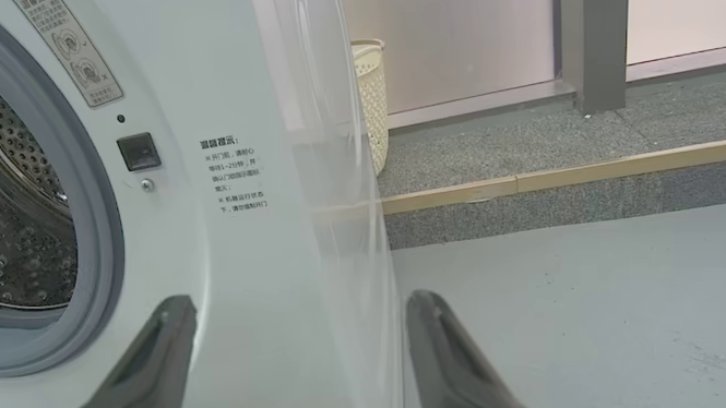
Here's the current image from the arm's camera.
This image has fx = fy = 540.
(1) Between the point at column 588, row 82 and the point at column 641, row 154, which is further from where the shot was taken?
Solution: The point at column 588, row 82 is farther.
(2) Camera distance of the raised kerb @ column 695, row 158?
Solution: Maybe 98.9 centimetres.
(3) distance from camera to the point at column 549, row 318?
Solution: I'd estimate 84.5 centimetres.
(4) Quick sanity check: the point at column 90, row 315 more than 90 centimetres out from the camera?
Solution: nope
(5) What's the distance to the point at column 412, row 140 from the camera position?
Solution: I'd estimate 127.8 centimetres.
(6) How far is the point at column 662, row 288 from me, looking through this camera?
Solution: I'd say 85.6 centimetres.
(7) Between the point at column 300, row 187 and the raised kerb @ column 695, row 158, what's the distance?
Solution: About 90.1 centimetres apart.
